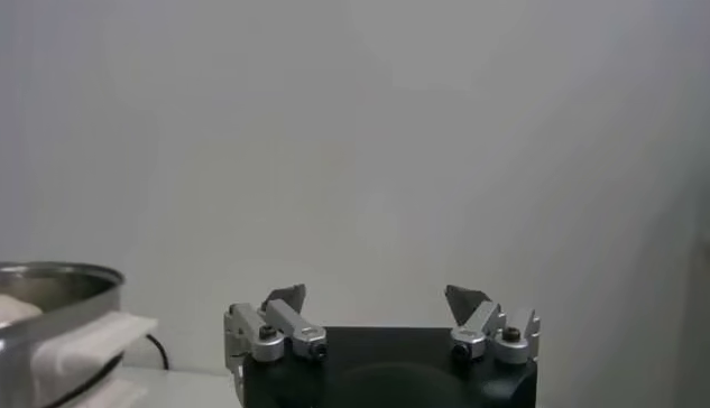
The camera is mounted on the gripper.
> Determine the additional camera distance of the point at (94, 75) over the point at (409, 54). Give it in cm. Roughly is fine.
9 cm
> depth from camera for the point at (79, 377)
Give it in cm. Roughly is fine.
29 cm
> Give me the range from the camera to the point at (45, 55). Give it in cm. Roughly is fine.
67 cm
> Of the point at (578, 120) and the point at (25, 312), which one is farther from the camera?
The point at (578, 120)
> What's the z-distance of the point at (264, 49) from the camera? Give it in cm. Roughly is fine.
61 cm
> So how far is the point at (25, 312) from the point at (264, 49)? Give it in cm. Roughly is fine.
48 cm
